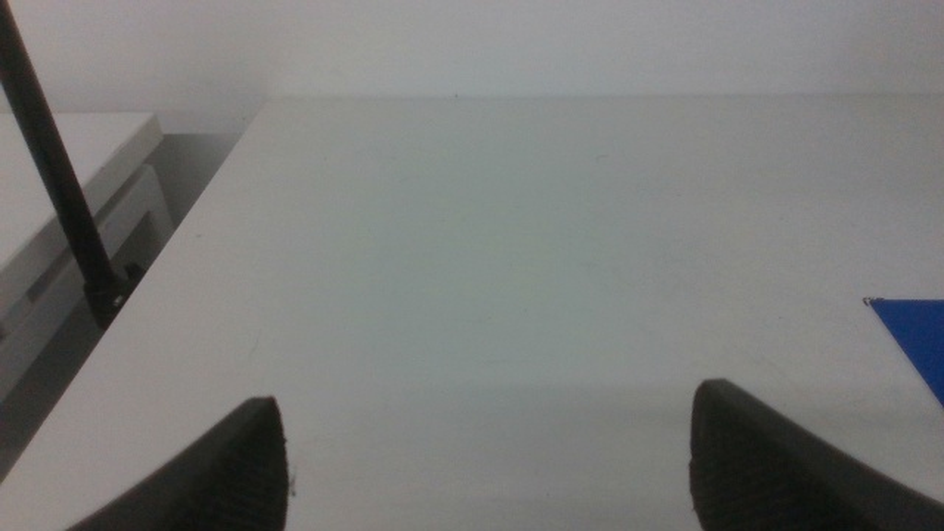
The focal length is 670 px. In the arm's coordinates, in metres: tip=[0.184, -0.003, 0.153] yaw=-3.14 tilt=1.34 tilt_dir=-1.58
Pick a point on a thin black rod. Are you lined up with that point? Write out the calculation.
Thin black rod: pixel (61, 176)
Where the gripper would land if lowered vertically: below the picture
Error right in the picture ≈ -0.244 m
Error up in the picture ≈ 0.277 m
Picture right, in the arm's axes = (cos(yaw), sin(yaw)) = (cos(-3.14), sin(-3.14)) = (-1.000, -0.002)
Picture up, in the arm's axes = (-sin(yaw), cos(yaw)) = (0.002, -1.000)
Move = error right × picture right + error up × picture up = -0.244 × (-1.000, -0.002) + 0.277 × (0.002, -1.000) = (0.245, -0.277) m
Goal = tip + move = (0.184, -0.003) + (0.245, -0.277) = (0.429, -0.280) m
Length of the move = √(0.245² + (-0.277)²) = 0.370 m
Lined up (within 0.02 m)? 0.370 ≥ 0.02, so no
